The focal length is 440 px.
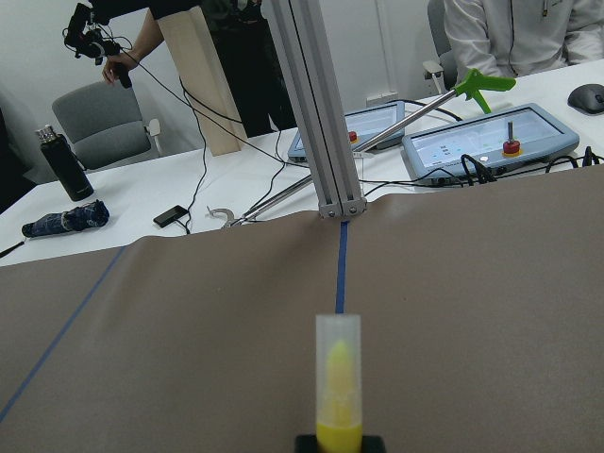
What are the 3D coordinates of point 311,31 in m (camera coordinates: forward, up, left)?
(0.511, 0.227, -0.011)

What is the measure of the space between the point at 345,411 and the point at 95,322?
1.834 ft

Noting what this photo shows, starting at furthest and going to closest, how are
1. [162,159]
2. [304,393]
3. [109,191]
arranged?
[162,159] > [109,191] > [304,393]

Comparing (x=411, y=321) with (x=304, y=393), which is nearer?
(x=304, y=393)

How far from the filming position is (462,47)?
5.098 ft

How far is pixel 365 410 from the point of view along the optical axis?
1.274 feet

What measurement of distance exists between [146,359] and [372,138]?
26.82 inches

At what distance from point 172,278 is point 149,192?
0.656 metres

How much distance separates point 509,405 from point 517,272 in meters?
0.164

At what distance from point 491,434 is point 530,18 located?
1.625 meters

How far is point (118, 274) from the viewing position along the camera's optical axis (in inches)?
27.49

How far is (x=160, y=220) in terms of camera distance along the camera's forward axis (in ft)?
3.421

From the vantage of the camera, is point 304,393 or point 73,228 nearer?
point 304,393

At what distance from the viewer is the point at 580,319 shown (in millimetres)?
404

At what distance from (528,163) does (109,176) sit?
1220 millimetres

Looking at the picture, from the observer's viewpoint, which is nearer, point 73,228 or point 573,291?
point 573,291

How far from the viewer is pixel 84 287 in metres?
0.696

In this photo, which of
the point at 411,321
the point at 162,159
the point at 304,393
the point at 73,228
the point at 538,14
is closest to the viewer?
the point at 304,393

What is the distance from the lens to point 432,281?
496mm

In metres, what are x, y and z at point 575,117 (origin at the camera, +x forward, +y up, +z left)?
(0.925, 0.229, -0.582)

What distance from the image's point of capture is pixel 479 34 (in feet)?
5.002

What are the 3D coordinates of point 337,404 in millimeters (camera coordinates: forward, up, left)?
(146, -60, -12)

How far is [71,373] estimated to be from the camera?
1.757 ft
